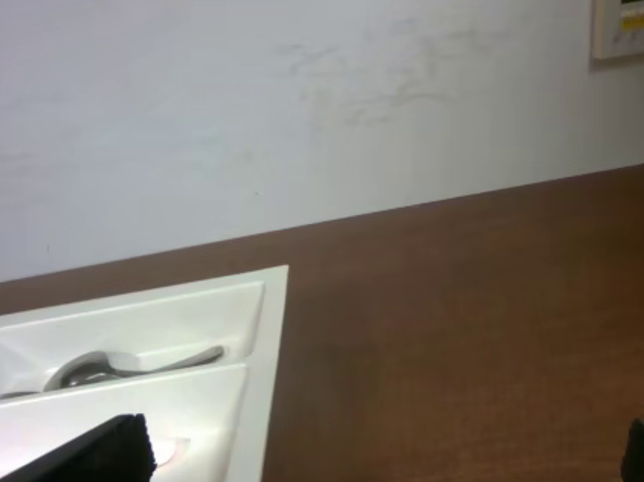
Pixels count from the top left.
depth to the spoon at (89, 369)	40 cm
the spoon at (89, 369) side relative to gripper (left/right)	left
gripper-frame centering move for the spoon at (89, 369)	24 cm left; 18 cm down
